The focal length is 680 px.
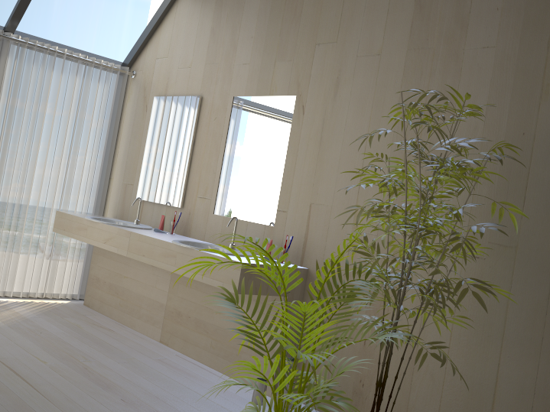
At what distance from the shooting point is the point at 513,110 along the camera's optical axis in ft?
10.7

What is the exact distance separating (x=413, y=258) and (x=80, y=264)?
12.0ft

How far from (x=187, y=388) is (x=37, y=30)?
1299 cm

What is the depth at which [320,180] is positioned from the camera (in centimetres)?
414

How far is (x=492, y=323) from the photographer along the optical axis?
3233mm

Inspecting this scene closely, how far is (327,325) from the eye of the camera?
241 centimetres

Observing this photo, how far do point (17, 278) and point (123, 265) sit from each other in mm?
899

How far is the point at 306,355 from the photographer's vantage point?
2227 mm

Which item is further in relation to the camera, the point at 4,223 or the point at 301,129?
the point at 4,223

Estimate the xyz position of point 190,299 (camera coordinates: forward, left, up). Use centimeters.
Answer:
(472, 59, -65)

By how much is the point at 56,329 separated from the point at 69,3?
12186mm

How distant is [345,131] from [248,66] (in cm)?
110

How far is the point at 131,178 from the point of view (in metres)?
5.75

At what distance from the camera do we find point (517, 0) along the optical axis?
131 inches

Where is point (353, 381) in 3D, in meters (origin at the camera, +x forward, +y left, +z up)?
(3.78, -0.43, -0.96)

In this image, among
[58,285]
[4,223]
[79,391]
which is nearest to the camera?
[79,391]

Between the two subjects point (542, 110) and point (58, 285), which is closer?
point (542, 110)

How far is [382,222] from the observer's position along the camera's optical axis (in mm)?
3032

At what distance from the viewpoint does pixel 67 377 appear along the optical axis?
370 centimetres

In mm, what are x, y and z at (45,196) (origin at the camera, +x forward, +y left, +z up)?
(5513, 1890, 76)

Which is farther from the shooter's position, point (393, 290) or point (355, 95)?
point (355, 95)

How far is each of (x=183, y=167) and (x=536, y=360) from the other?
2.96 meters

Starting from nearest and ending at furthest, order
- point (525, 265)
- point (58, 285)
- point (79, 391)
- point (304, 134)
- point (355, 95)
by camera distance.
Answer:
point (525, 265), point (79, 391), point (355, 95), point (304, 134), point (58, 285)
